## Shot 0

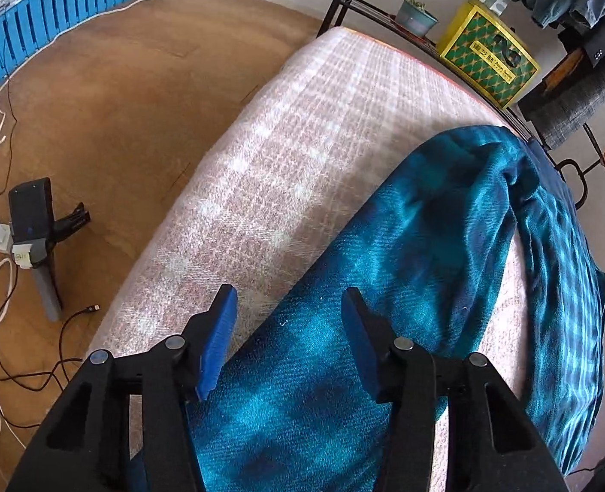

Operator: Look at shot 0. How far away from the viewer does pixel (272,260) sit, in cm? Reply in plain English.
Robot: I'd say 14.8 centimeters.
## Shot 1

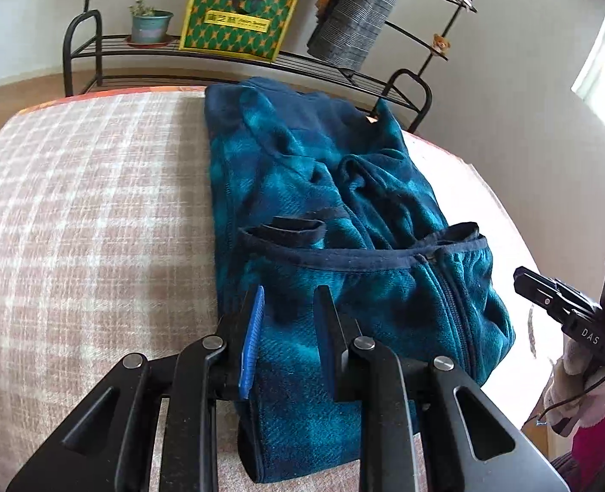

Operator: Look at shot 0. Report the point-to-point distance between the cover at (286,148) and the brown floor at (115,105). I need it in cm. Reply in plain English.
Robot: It's about 58.0 centimeters.
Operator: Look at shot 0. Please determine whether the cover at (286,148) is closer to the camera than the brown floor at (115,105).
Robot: yes
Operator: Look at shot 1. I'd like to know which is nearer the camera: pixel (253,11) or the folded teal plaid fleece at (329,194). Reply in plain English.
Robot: The folded teal plaid fleece at (329,194), by the look of it.
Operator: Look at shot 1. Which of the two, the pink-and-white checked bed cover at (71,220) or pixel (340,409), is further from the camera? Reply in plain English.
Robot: Looks like the pink-and-white checked bed cover at (71,220).
